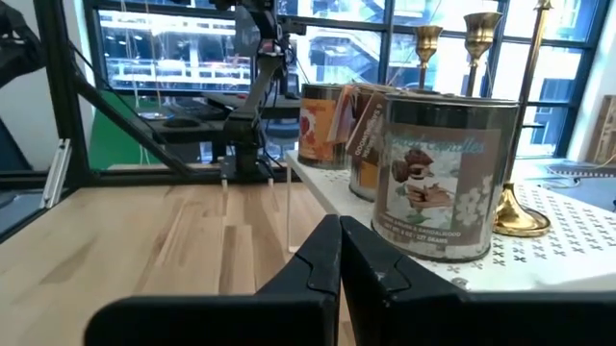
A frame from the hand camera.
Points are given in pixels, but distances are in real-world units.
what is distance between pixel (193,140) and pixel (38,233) 26.7 inches.
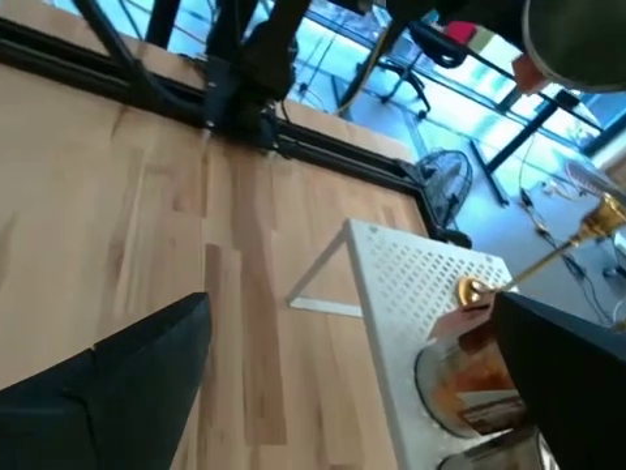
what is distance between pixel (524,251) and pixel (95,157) 114.8 inches.
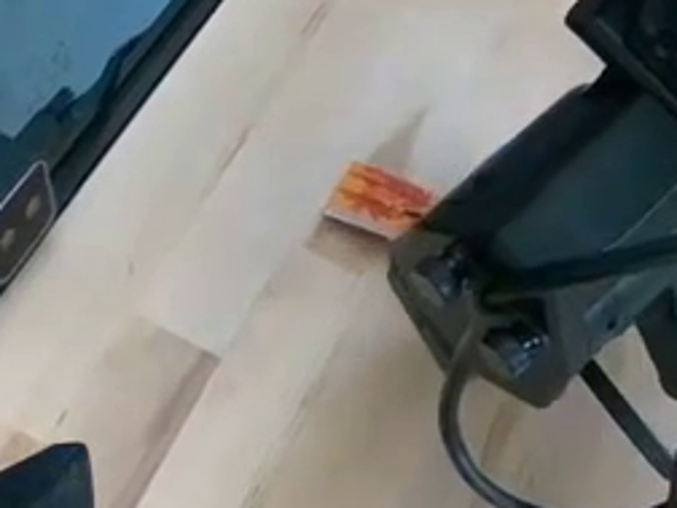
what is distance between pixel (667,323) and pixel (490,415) 5.9 inches.
